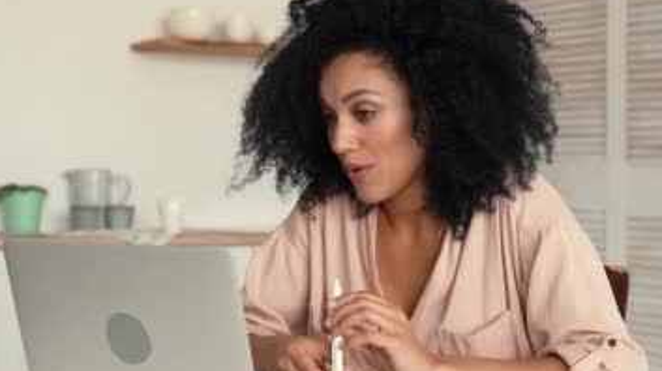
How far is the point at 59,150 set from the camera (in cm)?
421

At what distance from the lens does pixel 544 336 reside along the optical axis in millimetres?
1965

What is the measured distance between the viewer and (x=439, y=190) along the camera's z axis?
83.5 inches

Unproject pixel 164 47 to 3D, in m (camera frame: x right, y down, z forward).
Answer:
(-0.51, -0.43, 4.26)

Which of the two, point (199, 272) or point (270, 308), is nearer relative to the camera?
point (199, 272)

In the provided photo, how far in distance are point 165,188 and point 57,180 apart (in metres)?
0.36

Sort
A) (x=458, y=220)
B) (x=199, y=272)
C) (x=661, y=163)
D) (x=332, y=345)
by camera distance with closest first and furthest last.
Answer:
(x=199, y=272)
(x=332, y=345)
(x=458, y=220)
(x=661, y=163)

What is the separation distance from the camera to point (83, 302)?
1580mm

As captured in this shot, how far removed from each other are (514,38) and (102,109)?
2.33 meters

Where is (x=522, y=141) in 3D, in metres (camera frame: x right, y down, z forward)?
(0.30, -0.07, 2.14)

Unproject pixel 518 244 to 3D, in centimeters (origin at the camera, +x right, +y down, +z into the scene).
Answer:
(27, 9, 202)

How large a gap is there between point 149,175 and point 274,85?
2100mm

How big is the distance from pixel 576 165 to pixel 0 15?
1.81m

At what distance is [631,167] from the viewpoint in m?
4.10

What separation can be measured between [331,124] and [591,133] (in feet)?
7.06

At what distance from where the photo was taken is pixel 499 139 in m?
2.11

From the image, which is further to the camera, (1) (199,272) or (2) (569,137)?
(2) (569,137)

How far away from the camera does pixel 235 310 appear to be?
146cm

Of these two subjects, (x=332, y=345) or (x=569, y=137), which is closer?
(x=332, y=345)

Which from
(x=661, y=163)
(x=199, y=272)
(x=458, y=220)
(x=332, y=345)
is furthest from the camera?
(x=661, y=163)

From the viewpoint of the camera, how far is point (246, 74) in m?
4.53

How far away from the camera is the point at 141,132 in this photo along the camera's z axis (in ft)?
14.2

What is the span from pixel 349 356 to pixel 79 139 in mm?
2303
